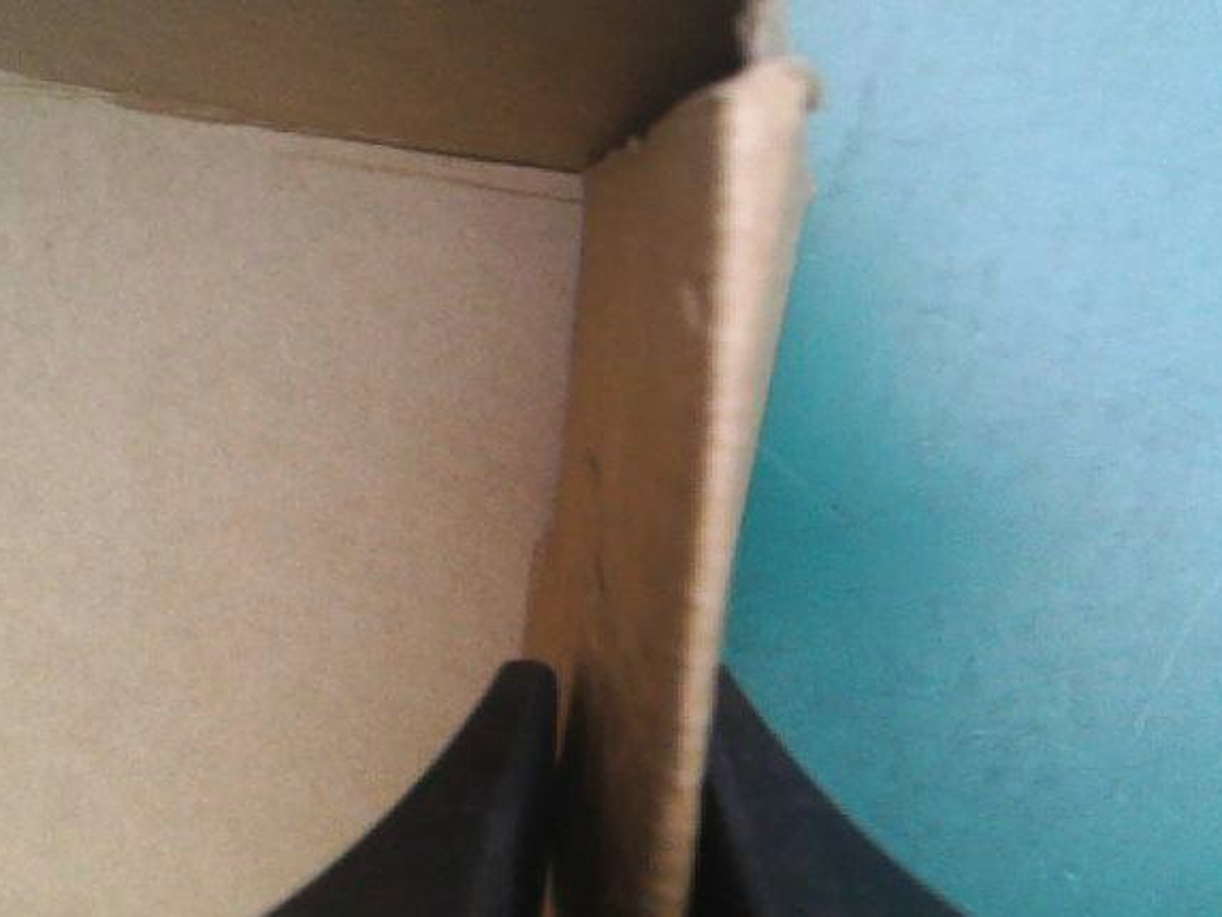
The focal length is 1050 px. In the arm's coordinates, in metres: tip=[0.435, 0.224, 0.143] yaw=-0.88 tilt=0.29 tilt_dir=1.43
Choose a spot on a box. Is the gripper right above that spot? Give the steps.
Box: at (350, 320)
Spot straight below the gripper: (673, 607)
Gap right in the picture ~ -0.051 m
Gap up in the picture ~ 0.047 m
Picture right, in the arm's axes = (cos(yaw), sin(yaw)) = (cos(-0.88), sin(-0.88)) = (0.637, -0.771)
Picture up, in the arm's axes = (-sin(yaw), cos(yaw)) = (0.771, 0.637)
Move = gap right * picture right + gap up * picture up = -0.051 * (0.637, -0.771) + 0.047 * (0.771, 0.637) = (0.004, 0.069) m
Target = tip + move = (0.435, 0.224) + (0.004, 0.069) = (0.439, 0.293) m
Distance to move = sqrt(0.004**2 + 0.069**2) = 0.069 m
Lined up (within 0.02 m)? 0.069 >= 0.02, so no
